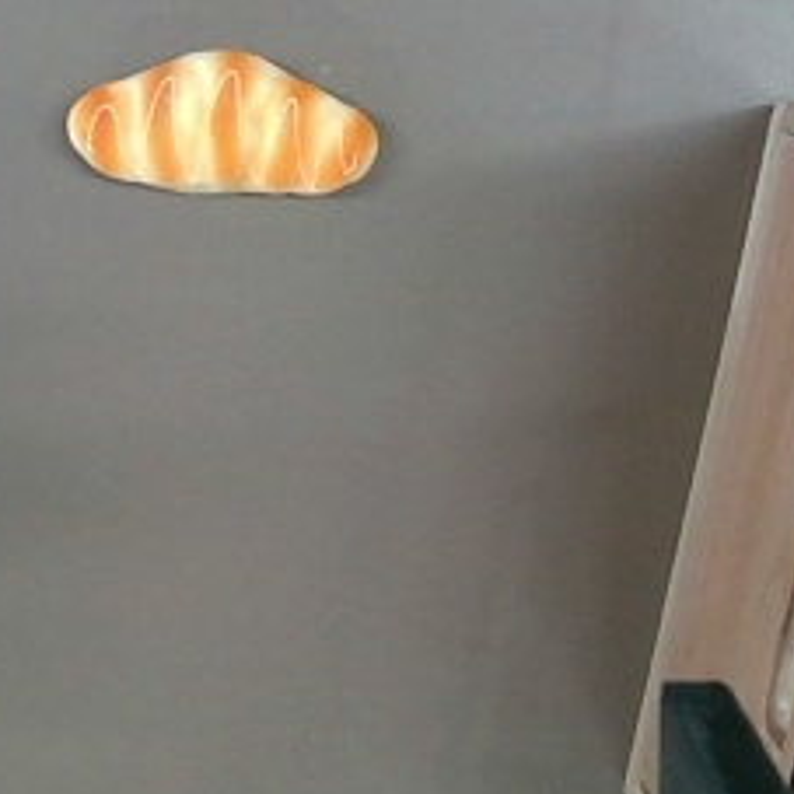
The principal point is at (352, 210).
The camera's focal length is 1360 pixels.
[request] If the camera's axes are x right, y down, z forward, what are the coordinates of the roll relative to the camera, in mm?
[reply] (-57, -37, 585)
